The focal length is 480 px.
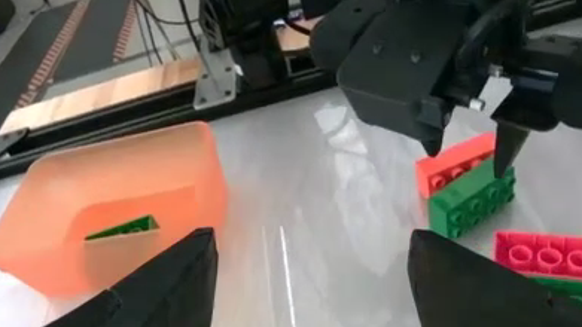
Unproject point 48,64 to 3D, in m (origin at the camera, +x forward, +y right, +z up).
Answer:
(2.837, -1.467, 0.597)

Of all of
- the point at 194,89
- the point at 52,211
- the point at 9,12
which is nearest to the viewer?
the point at 52,211

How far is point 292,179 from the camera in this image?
0.438 metres

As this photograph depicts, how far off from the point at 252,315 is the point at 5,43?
3.742 meters

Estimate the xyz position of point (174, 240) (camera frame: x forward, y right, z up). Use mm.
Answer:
(359, -88, -58)

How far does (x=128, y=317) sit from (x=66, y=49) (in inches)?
127.71

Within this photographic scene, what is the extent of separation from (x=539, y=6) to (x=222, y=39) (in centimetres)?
33.3

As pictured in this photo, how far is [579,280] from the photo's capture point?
0.272 metres

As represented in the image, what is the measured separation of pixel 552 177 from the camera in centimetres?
36.5

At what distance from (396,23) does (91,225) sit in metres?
0.362

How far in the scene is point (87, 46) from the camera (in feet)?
9.400

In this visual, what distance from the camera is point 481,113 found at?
17.10 inches

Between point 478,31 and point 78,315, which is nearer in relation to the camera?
point 78,315

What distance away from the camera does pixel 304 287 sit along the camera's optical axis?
0.351 meters

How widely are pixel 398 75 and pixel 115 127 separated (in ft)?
1.454

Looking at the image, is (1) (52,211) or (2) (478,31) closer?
(2) (478,31)

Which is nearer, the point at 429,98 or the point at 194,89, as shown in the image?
the point at 429,98

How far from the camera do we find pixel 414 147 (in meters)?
0.425

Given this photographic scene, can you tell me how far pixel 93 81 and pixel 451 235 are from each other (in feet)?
8.196

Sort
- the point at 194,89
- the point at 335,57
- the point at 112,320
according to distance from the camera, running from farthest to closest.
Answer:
the point at 194,89, the point at 335,57, the point at 112,320

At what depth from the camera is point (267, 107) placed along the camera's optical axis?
53.1 cm

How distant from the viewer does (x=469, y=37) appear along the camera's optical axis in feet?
0.661

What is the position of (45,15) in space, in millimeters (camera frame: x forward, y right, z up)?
(3548, -1859, 1119)
